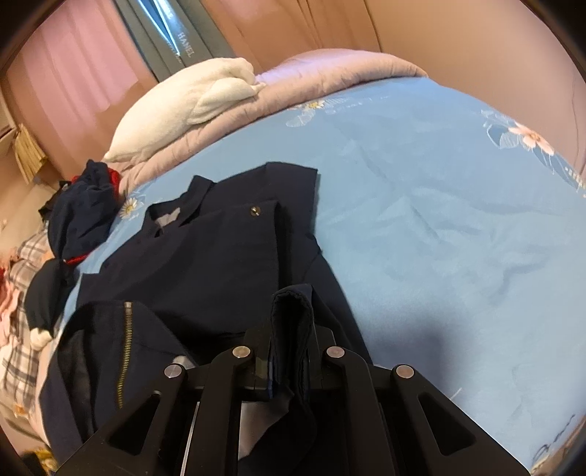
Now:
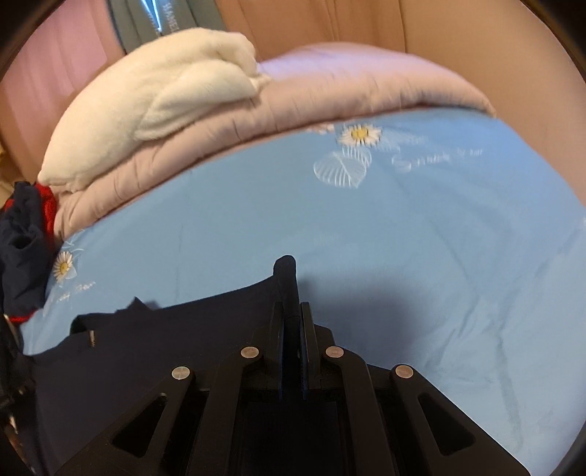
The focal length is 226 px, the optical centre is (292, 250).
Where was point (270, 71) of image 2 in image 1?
[266, 79]
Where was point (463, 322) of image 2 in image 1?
[341, 150]
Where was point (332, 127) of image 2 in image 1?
[300, 105]
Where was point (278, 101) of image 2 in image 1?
[268, 96]
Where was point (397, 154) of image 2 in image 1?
[330, 108]
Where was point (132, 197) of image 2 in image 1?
[185, 159]
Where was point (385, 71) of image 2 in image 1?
[333, 67]
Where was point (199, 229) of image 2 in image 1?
[229, 156]
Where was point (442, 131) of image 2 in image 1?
[366, 92]
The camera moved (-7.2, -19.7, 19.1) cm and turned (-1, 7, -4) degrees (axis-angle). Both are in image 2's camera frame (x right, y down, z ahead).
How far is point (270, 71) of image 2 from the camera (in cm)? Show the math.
In image 1: (266, 79)
Lens distortion: too large to triangulate
Estimated depth: about 39.6 cm
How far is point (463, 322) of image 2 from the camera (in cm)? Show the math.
In image 1: (341, 150)
Lens distortion: too large to triangulate
Estimated depth: about 11.5 cm
